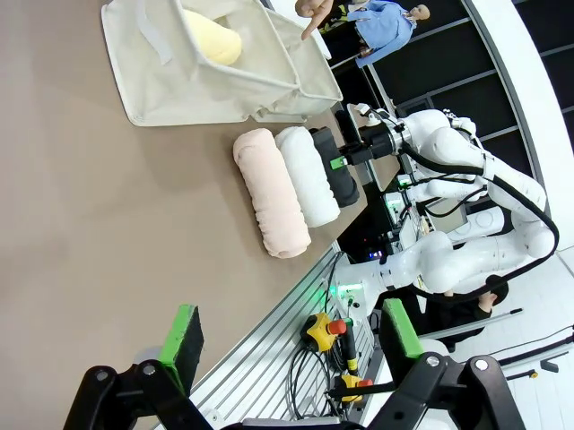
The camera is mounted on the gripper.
Q: What distance separates the spot at pixel x=417, y=230 from the camera?
A: 261.1 cm.
Q: Give me the depth of the spot at pixel x=432, y=75.
A: 382.3 cm.
Q: Give me the depth of the spot at pixel x=126, y=239.
A: 32.6 cm.
Q: Depth reading at the spot at pixel x=287, y=275?
A: 57.1 cm.
